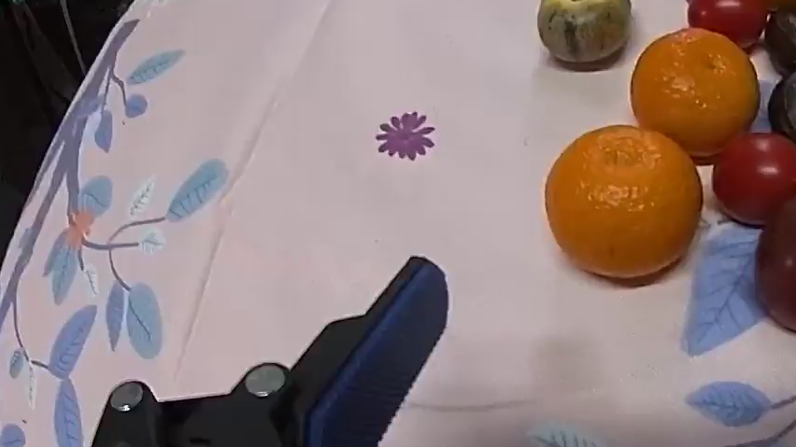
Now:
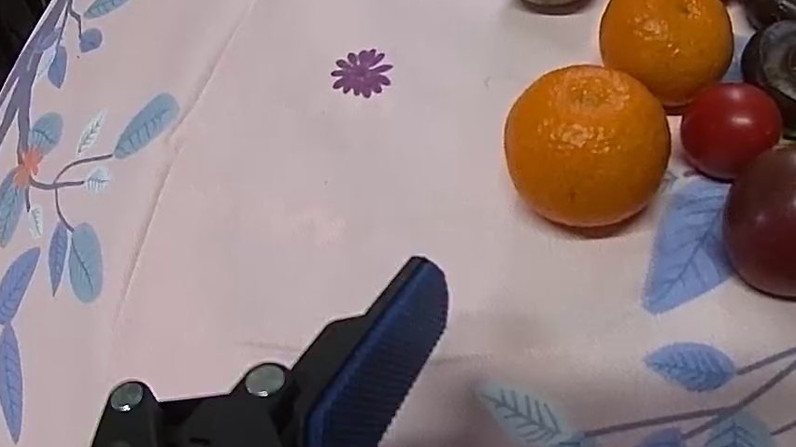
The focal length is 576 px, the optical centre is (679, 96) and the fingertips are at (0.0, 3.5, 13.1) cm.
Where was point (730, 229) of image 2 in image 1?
[761, 272]
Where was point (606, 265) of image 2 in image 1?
[646, 312]
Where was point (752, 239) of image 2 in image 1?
[782, 282]
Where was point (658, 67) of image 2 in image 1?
[687, 123]
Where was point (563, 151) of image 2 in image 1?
[601, 211]
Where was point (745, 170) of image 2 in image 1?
[773, 217]
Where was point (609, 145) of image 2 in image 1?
[643, 202]
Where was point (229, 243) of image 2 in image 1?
[285, 299]
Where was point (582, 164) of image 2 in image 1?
[618, 221]
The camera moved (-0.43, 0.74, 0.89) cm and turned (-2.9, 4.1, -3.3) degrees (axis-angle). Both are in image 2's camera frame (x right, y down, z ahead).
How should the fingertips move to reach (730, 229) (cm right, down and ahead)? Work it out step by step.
In image 1: (761, 272)
Lens distortion: too large to triangulate
Depth by eye ≈ 14.2 cm
Right of the camera = (x - centre x) · depth / focal length = (730 - 679) · 14.2 / 576 = 1.3 cm
Down from the camera = (y - centre y) · depth / focal length = (229 - 96) · 14.2 / 576 = 3.3 cm
Offset = (right, down, depth) - fingertips = (1.3, 3.3, 14.2) - (0.0, 3.5, 13.1) = (1.3, -0.2, 1.1) cm
Would the fingertips close on that exact spot? maybe
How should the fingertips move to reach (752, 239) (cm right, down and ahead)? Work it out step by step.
In image 1: (782, 282)
Lens distortion: too large to triangulate
Depth by eye ≈ 13.7 cm
Right of the camera = (x - centre x) · depth / focal length = (752 - 679) · 13.7 / 576 = 1.7 cm
Down from the camera = (y - centre y) · depth / focal length = (239 - 96) · 13.7 / 576 = 3.4 cm
Offset = (right, down, depth) - fingertips = (1.7, 3.4, 13.7) - (0.0, 3.5, 13.1) = (1.7, -0.1, 0.6) cm
Would the fingertips close on that exact spot? maybe
